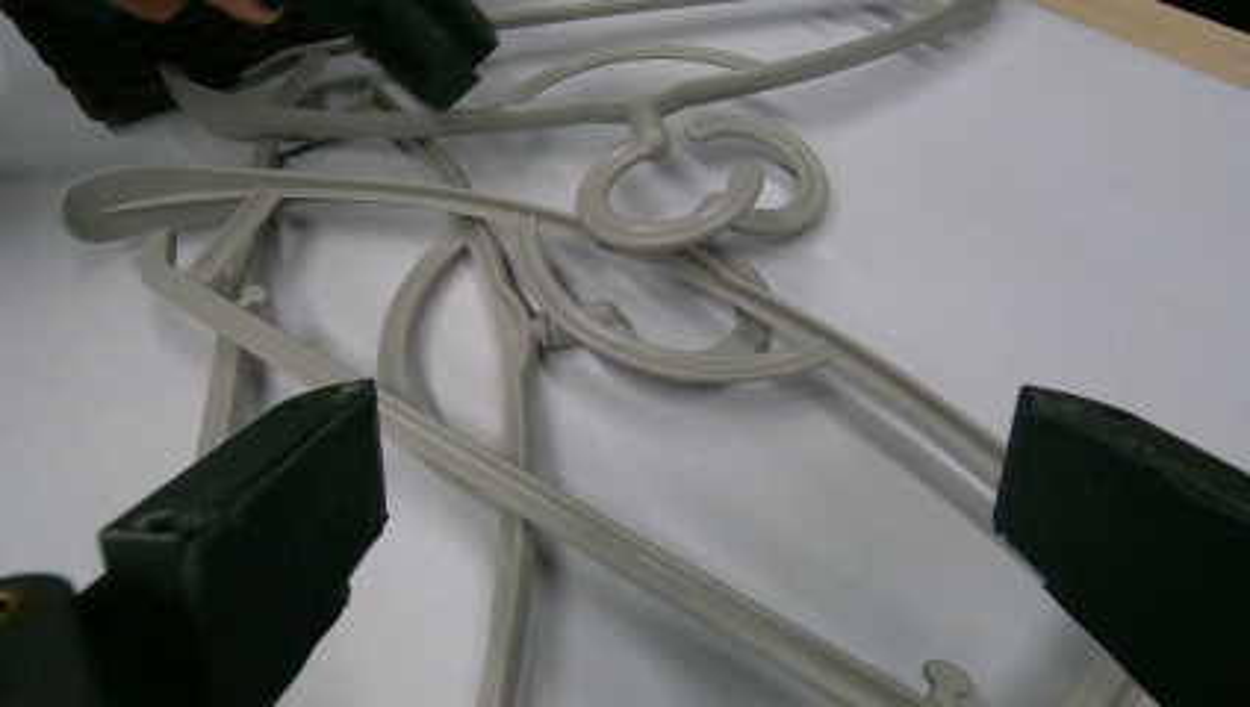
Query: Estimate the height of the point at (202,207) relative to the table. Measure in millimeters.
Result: About 18 millimetres.
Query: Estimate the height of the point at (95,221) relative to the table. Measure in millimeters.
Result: About 20 millimetres.
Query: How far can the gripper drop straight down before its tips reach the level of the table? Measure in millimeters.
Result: About 84 millimetres.
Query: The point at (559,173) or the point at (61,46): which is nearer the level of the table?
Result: The point at (559,173).
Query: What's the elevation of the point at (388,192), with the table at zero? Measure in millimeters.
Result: About 20 millimetres.
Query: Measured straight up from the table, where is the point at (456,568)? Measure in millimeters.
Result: About 0 millimetres.
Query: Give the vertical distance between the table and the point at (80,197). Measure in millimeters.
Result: About 30 millimetres.
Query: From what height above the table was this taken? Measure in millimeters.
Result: About 180 millimetres.
